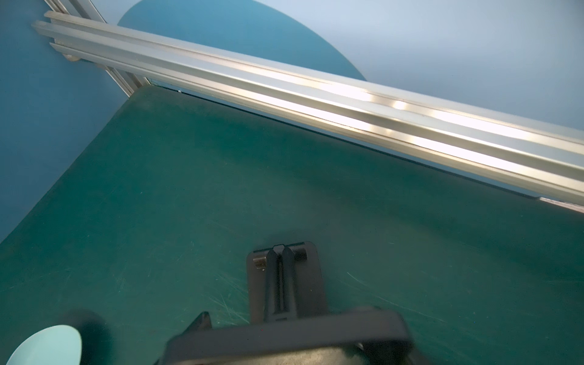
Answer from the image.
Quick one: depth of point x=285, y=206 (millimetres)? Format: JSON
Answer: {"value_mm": 230}
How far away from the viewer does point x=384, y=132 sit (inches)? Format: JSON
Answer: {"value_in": 6.5}
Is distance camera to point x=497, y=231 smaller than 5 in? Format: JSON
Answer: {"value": false}
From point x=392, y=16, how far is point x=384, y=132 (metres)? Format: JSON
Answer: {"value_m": 0.081}
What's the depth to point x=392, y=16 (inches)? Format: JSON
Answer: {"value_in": 6.2}
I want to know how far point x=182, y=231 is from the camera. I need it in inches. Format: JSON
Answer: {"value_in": 9.0}
